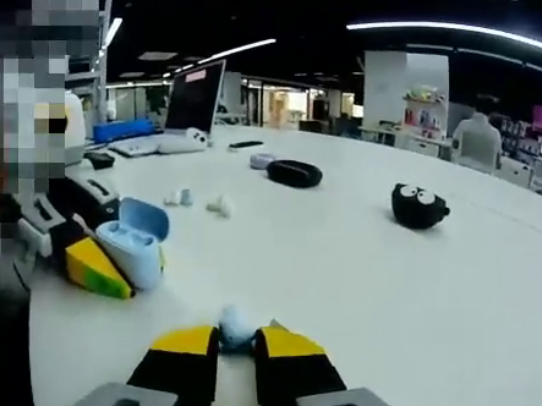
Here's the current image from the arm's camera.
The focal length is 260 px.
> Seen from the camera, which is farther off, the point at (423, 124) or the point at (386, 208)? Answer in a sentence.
The point at (423, 124) is the more distant one.
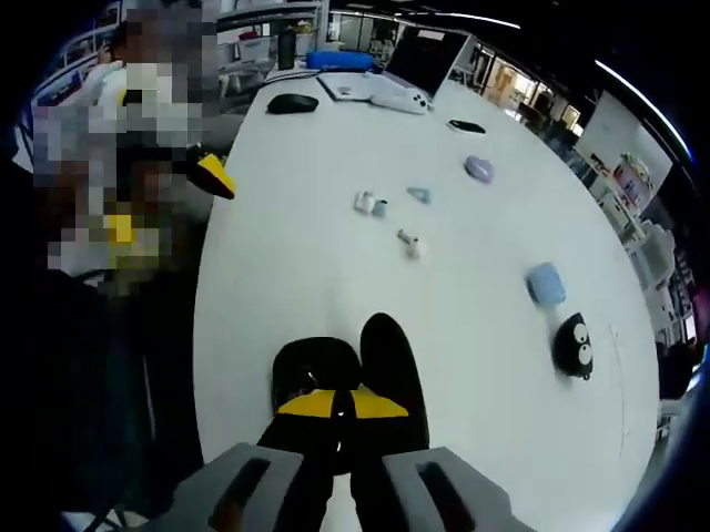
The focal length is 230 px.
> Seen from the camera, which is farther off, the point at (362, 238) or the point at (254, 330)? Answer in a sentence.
The point at (362, 238) is the more distant one.
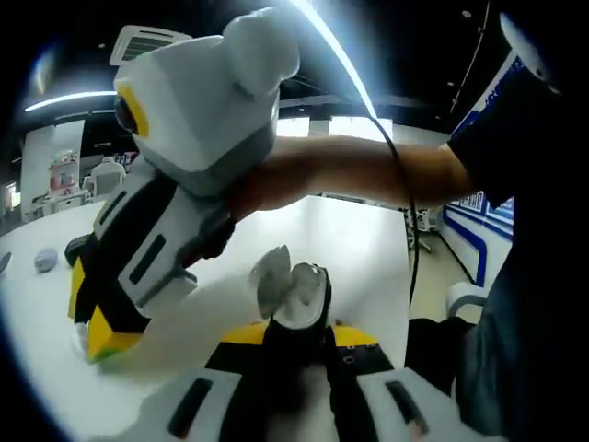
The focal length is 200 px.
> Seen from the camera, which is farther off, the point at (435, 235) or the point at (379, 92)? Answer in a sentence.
The point at (435, 235) is the more distant one.
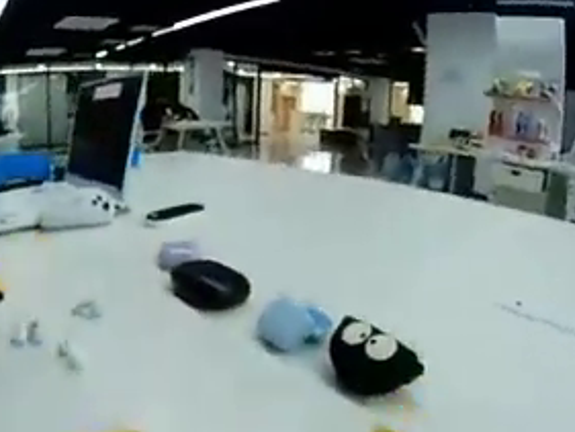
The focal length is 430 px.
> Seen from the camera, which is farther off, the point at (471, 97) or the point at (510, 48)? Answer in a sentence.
The point at (471, 97) is the more distant one.
